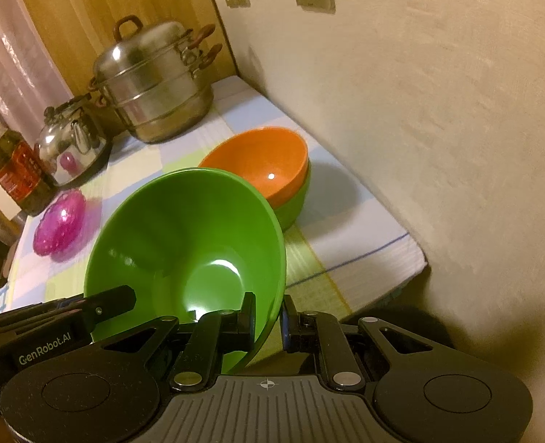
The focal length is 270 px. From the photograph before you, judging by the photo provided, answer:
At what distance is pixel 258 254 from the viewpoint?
16.9 centimetres

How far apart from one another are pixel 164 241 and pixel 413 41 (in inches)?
10.43

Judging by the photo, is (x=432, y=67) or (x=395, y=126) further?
(x=395, y=126)

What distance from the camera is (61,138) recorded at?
0.544 metres

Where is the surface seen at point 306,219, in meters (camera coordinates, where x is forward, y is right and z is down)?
(0.377, 0.048, -0.003)

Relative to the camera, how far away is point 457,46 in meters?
0.133

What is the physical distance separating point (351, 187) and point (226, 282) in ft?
0.886

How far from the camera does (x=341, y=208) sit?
1.228 feet

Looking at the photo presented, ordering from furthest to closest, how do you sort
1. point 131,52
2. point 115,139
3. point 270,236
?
point 115,139 > point 131,52 > point 270,236

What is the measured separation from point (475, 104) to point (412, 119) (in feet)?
0.283

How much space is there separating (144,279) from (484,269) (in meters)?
0.308

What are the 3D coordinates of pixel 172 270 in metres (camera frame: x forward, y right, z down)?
(0.196, -0.077, 0.037)

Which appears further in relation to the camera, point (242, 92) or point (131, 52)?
point (242, 92)

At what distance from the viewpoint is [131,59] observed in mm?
454

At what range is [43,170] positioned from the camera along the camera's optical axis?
0.607 metres

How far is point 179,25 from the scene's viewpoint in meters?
0.480

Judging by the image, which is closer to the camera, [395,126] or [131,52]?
[395,126]

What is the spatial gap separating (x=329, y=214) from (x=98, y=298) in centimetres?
30.7

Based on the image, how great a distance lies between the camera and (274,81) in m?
0.555

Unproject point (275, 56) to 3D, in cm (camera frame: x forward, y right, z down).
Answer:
(47.1, 0.8, -33.1)

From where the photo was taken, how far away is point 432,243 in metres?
0.285

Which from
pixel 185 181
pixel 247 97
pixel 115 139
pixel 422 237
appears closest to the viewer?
pixel 185 181

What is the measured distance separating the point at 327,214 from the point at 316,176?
0.265 ft
